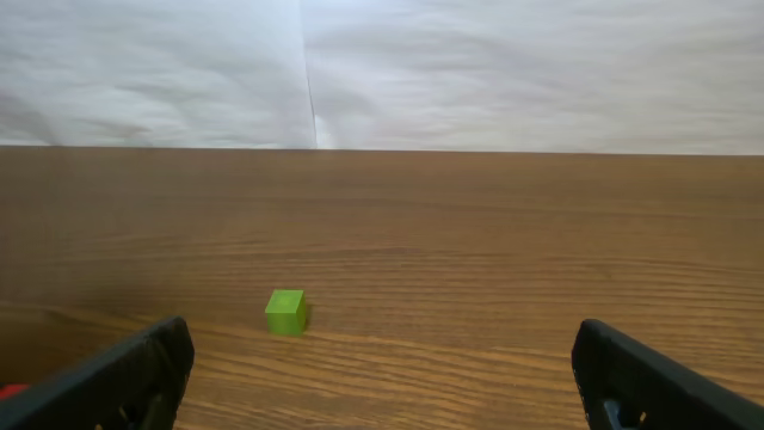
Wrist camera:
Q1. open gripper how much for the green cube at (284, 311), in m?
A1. I'd say 0.032 m.

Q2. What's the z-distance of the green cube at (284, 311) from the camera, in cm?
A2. Around 32.1 cm.

